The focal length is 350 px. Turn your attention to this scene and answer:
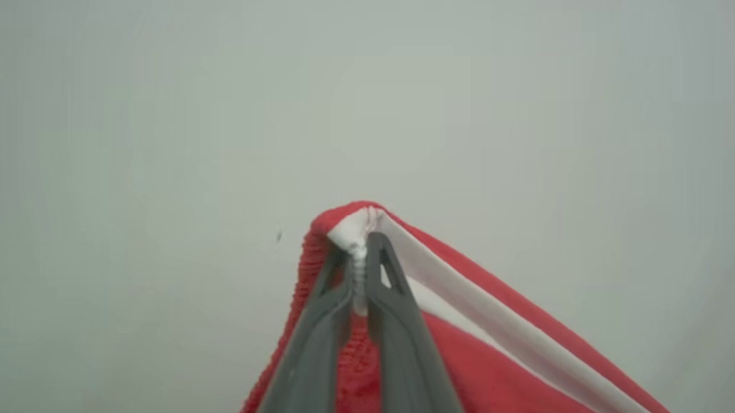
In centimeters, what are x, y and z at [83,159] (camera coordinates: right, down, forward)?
(-24.4, -4.1, 28.5)

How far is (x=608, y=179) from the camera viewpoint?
1.690 ft

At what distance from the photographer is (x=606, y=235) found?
53.2cm

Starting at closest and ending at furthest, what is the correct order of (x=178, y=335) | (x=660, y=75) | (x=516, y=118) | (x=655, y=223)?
1. (x=178, y=335)
2. (x=516, y=118)
3. (x=660, y=75)
4. (x=655, y=223)

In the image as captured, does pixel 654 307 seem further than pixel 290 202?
Yes

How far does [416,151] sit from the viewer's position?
39.7 centimetres

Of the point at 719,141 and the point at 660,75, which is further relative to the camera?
the point at 719,141

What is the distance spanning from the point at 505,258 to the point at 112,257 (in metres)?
0.47

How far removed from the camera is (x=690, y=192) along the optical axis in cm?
55.2

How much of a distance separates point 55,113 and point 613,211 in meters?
0.69

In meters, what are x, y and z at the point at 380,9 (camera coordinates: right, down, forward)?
(0.014, -0.195, 0.355)

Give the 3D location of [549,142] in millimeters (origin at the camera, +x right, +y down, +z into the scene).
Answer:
(243, -85, 472)

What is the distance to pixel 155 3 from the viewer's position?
0.949 ft

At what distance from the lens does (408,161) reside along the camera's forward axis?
39.6 centimetres

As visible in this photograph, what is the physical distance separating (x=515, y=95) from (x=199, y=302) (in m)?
0.43

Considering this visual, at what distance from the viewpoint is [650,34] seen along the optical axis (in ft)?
1.55

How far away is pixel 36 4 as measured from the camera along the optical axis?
0.26m

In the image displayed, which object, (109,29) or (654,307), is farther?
(654,307)

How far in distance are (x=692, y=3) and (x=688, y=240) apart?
1.175ft

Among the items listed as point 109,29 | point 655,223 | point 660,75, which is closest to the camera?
point 109,29

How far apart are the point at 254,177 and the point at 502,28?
321mm

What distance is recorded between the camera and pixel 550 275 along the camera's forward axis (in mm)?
518

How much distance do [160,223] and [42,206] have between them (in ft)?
0.31
